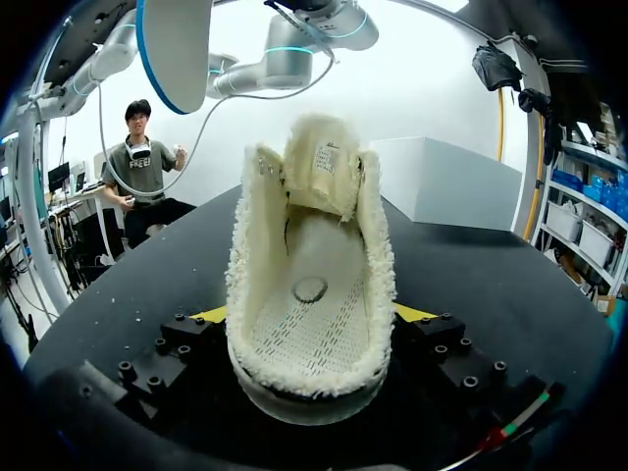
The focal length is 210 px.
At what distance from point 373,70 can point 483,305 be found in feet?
5.477

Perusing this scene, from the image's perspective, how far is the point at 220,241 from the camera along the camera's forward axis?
8.65 inches

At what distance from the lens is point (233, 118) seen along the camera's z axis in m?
1.324

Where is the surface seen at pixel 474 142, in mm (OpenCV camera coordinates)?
(1360, -777, 1238)

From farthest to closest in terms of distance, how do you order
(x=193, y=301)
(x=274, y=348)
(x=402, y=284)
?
1. (x=402, y=284)
2. (x=193, y=301)
3. (x=274, y=348)

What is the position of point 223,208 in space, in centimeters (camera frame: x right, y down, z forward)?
(-16.3, -4.5, 34.1)

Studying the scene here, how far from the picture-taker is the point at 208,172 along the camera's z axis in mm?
1491

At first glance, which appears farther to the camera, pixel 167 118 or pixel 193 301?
pixel 167 118

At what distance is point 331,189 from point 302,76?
0.330 m

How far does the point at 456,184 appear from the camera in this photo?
0.286 m

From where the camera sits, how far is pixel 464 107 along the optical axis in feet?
3.746

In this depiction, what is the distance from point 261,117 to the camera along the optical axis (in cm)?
132.6

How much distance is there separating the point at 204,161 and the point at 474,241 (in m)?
1.775

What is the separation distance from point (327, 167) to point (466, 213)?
32.2 cm

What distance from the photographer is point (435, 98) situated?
3.817ft

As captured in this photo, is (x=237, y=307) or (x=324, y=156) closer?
(x=237, y=307)

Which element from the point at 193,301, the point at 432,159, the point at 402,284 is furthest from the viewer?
the point at 432,159

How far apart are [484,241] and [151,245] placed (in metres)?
0.481

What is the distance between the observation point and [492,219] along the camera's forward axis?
308mm

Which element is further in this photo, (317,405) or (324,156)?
(324,156)

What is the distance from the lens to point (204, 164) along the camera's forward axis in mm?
1463

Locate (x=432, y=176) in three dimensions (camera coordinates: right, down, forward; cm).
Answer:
(18.8, -9.3, 28.4)

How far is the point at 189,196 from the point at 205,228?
5.452ft
